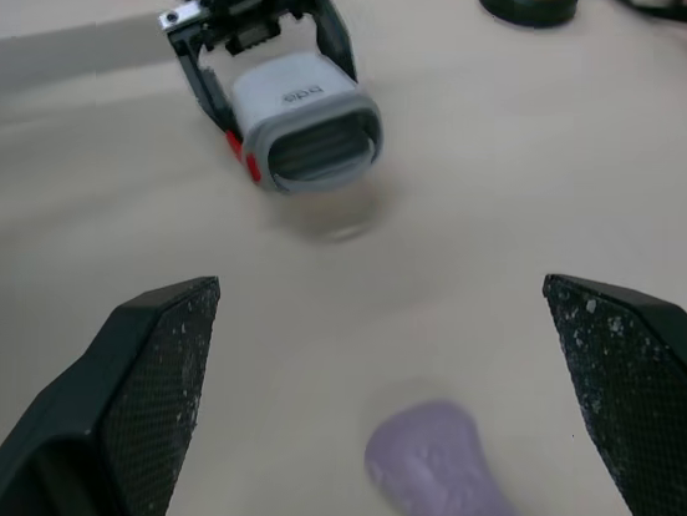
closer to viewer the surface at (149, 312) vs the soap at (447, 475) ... the surface at (149, 312)
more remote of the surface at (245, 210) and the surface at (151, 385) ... the surface at (245, 210)
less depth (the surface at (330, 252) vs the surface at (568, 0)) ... the surface at (330, 252)
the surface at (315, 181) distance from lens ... 24 cm
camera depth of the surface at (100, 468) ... 6 cm
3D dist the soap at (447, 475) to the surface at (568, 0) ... 37 cm
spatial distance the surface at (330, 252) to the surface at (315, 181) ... 4 cm
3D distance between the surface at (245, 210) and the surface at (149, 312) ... 19 cm
